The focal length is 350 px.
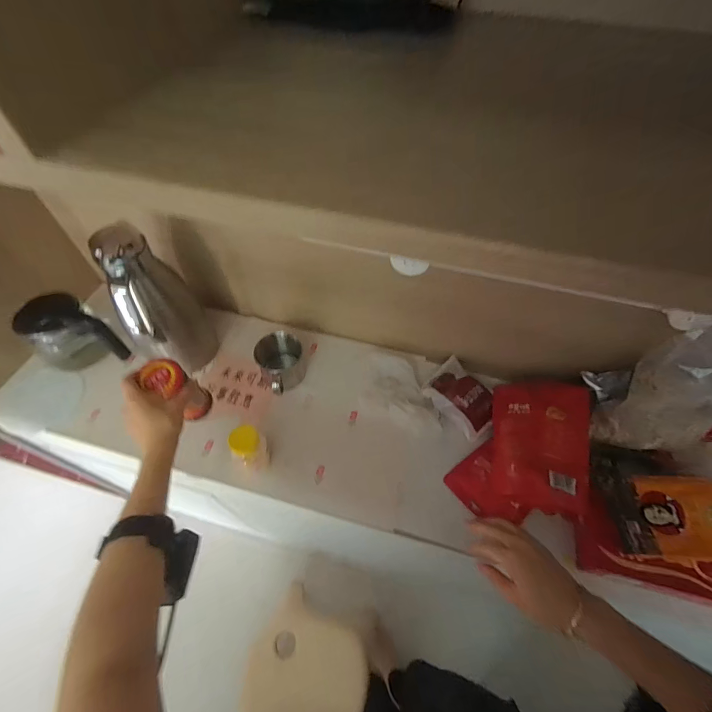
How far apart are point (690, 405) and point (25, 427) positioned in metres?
1.188

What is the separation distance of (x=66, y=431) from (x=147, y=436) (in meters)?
0.374

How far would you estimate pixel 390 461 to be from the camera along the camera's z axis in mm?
644

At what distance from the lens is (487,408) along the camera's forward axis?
0.681 meters

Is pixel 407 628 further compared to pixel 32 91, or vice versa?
pixel 407 628

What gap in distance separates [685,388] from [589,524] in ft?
0.828

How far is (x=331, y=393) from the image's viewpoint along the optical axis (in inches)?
28.53

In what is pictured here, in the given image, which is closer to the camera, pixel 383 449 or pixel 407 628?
pixel 383 449

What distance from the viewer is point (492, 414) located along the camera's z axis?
2.207 ft

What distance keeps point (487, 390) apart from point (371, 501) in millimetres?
308

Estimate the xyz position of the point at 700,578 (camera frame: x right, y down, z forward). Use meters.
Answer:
(0.493, 0.318, 0.506)

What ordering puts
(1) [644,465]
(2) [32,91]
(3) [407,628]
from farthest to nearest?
(3) [407,628] > (1) [644,465] > (2) [32,91]

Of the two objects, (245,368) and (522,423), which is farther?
(245,368)

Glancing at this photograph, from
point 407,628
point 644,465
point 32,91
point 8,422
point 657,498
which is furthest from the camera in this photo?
point 407,628

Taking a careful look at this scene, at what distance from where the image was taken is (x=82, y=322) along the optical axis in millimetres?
659

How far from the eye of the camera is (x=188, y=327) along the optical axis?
0.680 metres

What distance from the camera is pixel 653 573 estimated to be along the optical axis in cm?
51.3

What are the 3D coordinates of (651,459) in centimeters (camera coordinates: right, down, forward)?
(51.5, 18.0, 61.8)

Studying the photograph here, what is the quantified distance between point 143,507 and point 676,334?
0.712m

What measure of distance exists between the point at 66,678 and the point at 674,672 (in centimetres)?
52.2

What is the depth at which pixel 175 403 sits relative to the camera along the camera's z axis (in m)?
0.468

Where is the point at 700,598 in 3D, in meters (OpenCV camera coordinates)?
(0.487, 0.343, 0.500)

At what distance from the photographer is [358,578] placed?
1.277 m
